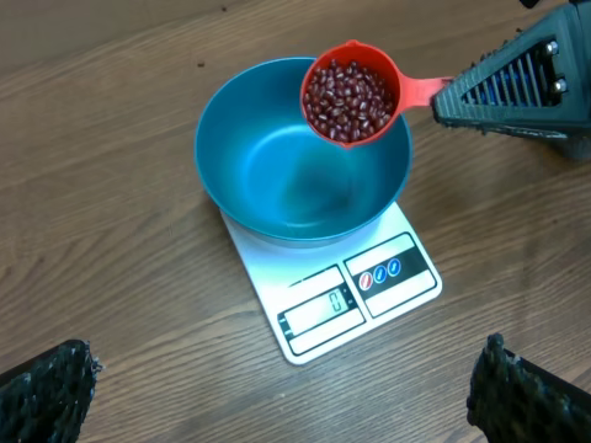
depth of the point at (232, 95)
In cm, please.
Around 33.4 centimetres.
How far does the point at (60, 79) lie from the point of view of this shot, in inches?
Around 18.2 inches.
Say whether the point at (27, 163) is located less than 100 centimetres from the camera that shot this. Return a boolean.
True
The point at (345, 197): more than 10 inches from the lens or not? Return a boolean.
True
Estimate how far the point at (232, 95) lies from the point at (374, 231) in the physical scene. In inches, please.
Around 6.8 inches.
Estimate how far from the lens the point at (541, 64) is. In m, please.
Around 0.220 metres.
